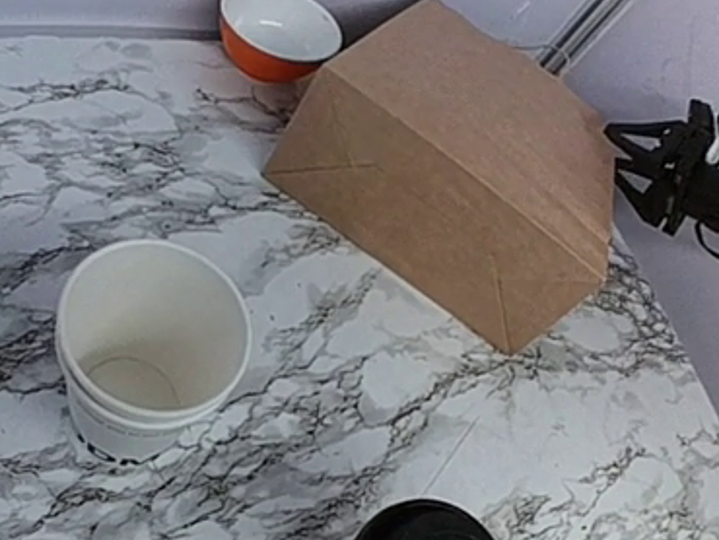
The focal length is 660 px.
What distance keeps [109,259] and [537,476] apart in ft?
1.19

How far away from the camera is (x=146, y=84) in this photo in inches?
20.94

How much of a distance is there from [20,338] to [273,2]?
398mm

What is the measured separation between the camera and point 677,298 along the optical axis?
75.1 cm

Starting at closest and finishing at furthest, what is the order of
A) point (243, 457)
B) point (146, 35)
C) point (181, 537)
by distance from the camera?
point (181, 537) < point (243, 457) < point (146, 35)

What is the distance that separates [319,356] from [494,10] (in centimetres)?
51.6

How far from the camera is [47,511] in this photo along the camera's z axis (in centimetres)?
32.2

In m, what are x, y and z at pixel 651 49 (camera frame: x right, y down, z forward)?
(0.367, -0.287, 0.751)

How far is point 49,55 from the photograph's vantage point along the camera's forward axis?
501mm

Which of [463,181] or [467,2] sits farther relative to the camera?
[467,2]

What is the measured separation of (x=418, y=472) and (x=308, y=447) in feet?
0.27

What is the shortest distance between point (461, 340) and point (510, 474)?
0.382 feet

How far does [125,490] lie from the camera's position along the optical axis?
350 mm

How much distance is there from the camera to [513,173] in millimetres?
483

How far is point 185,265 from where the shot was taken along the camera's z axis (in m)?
0.31

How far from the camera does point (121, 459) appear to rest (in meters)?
0.33

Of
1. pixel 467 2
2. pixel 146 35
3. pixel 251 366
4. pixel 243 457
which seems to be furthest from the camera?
pixel 467 2

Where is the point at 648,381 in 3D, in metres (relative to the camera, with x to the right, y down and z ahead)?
(0.291, 0.110, 0.613)

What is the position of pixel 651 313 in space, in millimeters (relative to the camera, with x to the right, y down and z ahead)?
(325, 46, 681)

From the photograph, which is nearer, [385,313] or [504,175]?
[504,175]

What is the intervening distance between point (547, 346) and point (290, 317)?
0.24 metres

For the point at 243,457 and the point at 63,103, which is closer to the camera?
the point at 243,457

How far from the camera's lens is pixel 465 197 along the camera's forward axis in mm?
468
